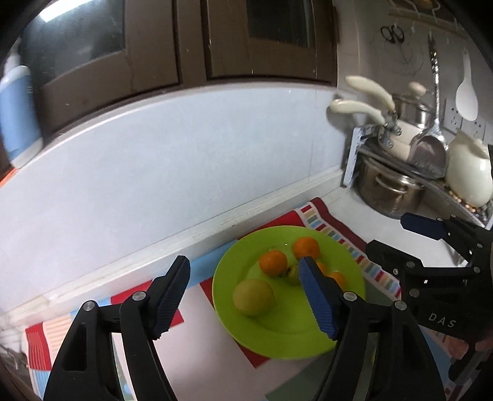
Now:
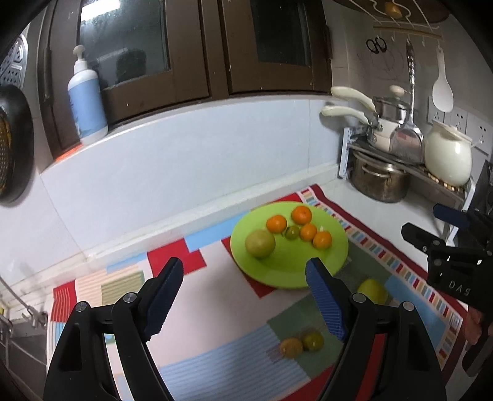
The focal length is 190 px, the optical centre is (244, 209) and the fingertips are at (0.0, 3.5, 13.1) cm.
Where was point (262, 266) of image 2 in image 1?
[256, 327]
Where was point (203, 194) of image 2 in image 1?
[172, 223]
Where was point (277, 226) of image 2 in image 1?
[274, 266]
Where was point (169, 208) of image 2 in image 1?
[130, 244]
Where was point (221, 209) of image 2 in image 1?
[198, 241]
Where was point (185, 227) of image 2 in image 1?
[153, 266]
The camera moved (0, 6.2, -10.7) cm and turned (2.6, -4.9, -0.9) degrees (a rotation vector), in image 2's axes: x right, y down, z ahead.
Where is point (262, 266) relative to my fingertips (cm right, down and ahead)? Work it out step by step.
Same point in image 1: (256, 327)
Lens distortion: too large to triangulate
Estimated depth ≈ 30.2 cm
Right of the camera ≈ 2.9 cm
Down from the camera ≈ 9.3 cm
Offset = (right, down, depth) - fingertips = (2.9, 9.3, 30.2) - (0.0, 3.5, 13.1) = (2.9, 5.8, 17.1) cm
Between the fingers? no
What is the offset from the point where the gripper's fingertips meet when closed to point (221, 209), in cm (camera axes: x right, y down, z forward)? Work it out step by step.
Same point in image 1: (198, 241)
Lens distortion: small
Without the rotation = (198, 241) rotated by (-2.6, 4.9, 0.9) degrees = (214, 249)
Parallax in y = 249 - 209 = 40 px
Pixels from centre = 249 - 209 = 40 px
Depth = (focal length * move down - pixels from centre * move ahead) / parallax = (190 * 6.2 - 40 * (-10.7)) / 40 = (1178 - (-428)) / 40 = 1606 / 40 = 40.1 cm
Right of the camera ≈ -5.0 cm
Down from the camera ≈ 0.1 cm
Offset = (right, down, depth) - fingertips = (-5.0, 0.1, 40.1) - (0.0, 3.5, 13.1) = (-5.0, -3.4, 27.0) cm
Between the fingers? no
